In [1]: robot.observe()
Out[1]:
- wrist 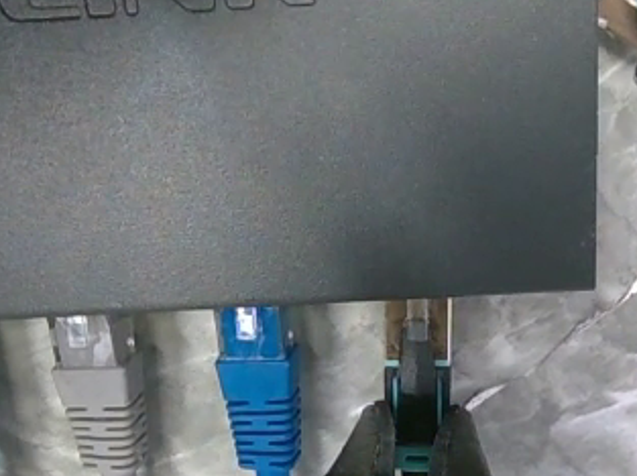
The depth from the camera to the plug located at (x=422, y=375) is 13.6 cm.
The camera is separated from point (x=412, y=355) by 13.7 cm.
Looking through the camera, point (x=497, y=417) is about 15.4 cm away.
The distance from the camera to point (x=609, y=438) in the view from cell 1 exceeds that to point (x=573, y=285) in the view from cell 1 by 3.1 cm.
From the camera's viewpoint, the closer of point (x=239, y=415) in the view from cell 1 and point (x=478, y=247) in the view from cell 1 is point (x=478, y=247) in the view from cell 1.
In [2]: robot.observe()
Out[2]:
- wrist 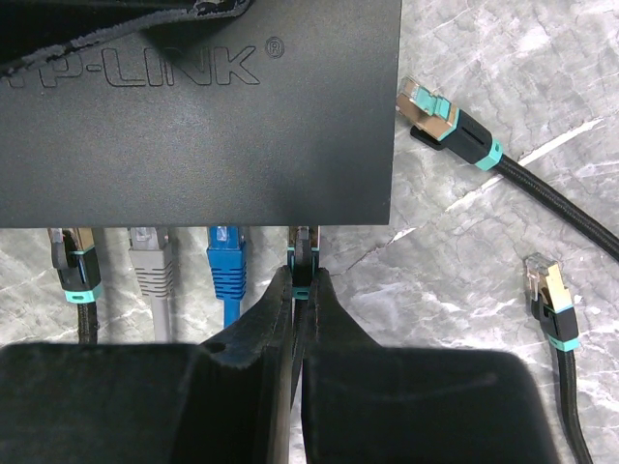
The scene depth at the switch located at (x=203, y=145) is 11.3 cm.
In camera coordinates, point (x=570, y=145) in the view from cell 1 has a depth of 11.6 cm.
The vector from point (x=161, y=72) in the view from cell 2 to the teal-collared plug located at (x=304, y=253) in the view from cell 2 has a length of 7.3 cm.
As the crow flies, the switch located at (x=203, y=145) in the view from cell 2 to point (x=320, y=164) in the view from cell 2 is 3.5 cm.
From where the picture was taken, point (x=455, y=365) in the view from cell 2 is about 3.3 cm away.
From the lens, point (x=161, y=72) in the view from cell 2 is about 10.7 cm away.
